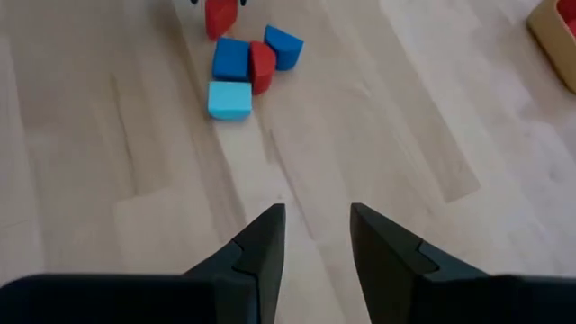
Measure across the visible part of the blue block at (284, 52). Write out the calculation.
Actual span ≈ 3.2 cm
Edges: (268, 44), (298, 59)
Span in the image = √((298 - 268)² + (59 - 44)²) = 34 px
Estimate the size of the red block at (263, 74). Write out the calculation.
Actual span ≈ 4.3 cm
Edges: (263, 42), (263, 92)
Span in the image = 92 - 42 = 50 px
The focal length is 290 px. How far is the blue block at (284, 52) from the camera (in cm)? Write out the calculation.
Distance = focal length × actual span / span in the image = 290 × 3.2 / 34 = 27.3 cm
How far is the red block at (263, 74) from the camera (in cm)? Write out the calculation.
Distance = focal length × actual span / span in the image = 290 × 4.3 / 50 = 24.9 cm
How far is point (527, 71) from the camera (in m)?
0.373
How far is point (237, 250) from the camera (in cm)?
7.0
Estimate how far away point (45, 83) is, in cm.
24.2
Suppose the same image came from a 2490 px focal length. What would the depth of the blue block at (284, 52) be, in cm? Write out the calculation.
Distance = focal length × actual span / span in the image = 2490 × 3.2 / 34 = 234.4 cm
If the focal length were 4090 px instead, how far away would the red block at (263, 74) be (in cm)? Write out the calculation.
Distance = focal length × actual span / span in the image = 4090 × 4.3 / 50 = 351.7 cm
